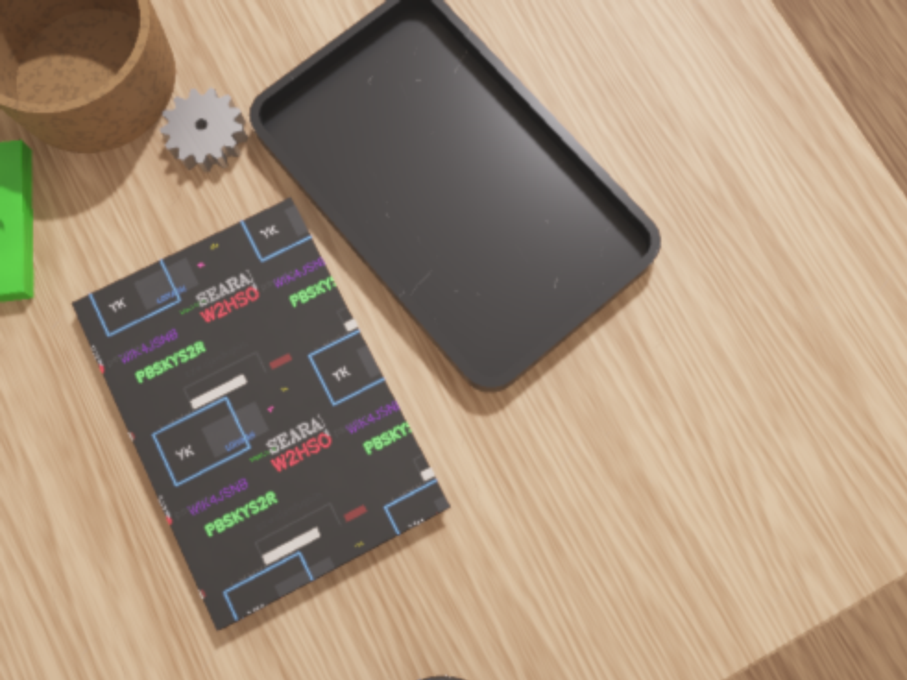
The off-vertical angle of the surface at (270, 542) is 90 deg.
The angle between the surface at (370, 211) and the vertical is 90 deg.
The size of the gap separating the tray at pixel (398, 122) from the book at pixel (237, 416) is 0.3 inches.
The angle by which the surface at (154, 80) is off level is 87 deg.
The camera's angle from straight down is 14 deg.
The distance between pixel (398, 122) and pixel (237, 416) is 7.5 inches.
